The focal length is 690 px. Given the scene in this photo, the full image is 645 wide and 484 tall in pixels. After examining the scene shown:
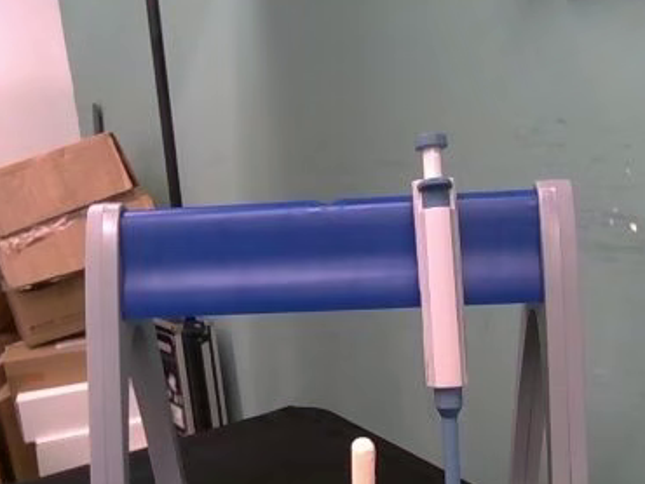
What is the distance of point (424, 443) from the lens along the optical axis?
1093 millimetres

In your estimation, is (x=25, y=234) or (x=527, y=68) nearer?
(x=527, y=68)

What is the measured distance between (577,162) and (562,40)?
135mm

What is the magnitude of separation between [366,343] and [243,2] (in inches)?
27.37

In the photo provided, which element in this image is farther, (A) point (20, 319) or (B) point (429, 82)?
(A) point (20, 319)

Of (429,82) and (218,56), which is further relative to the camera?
(218,56)

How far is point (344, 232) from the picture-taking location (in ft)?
1.371

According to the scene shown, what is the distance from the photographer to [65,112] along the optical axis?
246.8cm

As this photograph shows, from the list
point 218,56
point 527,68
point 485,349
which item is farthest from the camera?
point 218,56

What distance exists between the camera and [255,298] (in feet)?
1.373

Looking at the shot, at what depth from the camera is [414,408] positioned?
1103 millimetres

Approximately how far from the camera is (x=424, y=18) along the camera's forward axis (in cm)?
96.3

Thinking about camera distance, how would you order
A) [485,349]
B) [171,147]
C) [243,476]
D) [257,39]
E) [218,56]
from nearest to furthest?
1. [243,476]
2. [485,349]
3. [171,147]
4. [257,39]
5. [218,56]

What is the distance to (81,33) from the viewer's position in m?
2.282

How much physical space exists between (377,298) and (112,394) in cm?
16.9

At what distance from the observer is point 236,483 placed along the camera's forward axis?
0.622 m

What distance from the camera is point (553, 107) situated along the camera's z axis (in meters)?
0.806

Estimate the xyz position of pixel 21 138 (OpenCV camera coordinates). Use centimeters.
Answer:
(-103.6, -35.3, 241.1)

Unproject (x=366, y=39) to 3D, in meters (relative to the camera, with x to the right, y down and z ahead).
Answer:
(0.066, -0.301, 1.068)

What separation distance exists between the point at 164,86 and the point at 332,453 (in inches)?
25.11

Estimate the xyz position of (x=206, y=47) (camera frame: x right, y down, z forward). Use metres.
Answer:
(-0.249, -0.412, 1.525)

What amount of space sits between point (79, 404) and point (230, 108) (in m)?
0.765

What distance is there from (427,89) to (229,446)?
1.824 feet
